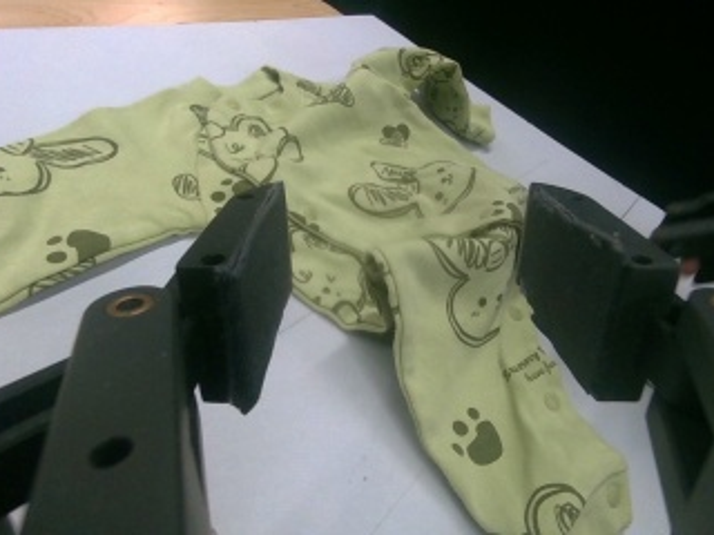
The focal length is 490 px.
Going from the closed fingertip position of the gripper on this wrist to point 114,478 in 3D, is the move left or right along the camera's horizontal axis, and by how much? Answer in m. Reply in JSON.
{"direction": "left", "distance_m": 0.033}

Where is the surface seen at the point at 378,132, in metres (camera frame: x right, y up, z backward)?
(0.017, 0.107, -0.385)

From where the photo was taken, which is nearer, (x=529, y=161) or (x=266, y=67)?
(x=266, y=67)

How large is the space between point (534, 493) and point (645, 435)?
0.351ft

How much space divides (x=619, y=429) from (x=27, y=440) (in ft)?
0.96

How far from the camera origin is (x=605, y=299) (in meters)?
0.08

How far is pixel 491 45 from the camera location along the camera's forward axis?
112.3 centimetres

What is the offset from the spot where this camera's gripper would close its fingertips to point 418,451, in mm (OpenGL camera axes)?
(20, -89, -114)

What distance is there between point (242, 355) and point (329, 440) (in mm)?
140

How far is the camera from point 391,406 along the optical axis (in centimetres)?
23.3

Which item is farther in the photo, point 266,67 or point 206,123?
point 266,67

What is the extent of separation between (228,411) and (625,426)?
0.22 meters

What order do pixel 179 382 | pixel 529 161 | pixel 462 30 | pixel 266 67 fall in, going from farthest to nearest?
pixel 462 30 > pixel 529 161 > pixel 266 67 > pixel 179 382

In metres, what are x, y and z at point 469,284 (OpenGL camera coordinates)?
(0.059, -0.009, -0.250)

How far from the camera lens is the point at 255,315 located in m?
0.09

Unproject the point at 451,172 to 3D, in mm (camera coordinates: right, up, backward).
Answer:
(69, 69, -348)

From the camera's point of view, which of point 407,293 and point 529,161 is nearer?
point 407,293

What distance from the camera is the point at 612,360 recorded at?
0.09 metres

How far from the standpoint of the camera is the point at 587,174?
1.627 feet

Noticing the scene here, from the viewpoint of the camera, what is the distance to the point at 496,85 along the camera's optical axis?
1.15 meters

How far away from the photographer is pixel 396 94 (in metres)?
0.40

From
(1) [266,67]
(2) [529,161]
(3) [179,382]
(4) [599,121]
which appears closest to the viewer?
(3) [179,382]

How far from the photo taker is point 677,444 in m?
0.07

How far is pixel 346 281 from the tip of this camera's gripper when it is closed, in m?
0.17

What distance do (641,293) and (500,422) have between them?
6.55 inches

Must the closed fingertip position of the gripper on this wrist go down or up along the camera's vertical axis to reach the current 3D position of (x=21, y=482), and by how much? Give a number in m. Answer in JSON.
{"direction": "down", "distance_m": 0.035}

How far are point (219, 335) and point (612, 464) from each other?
0.742 feet
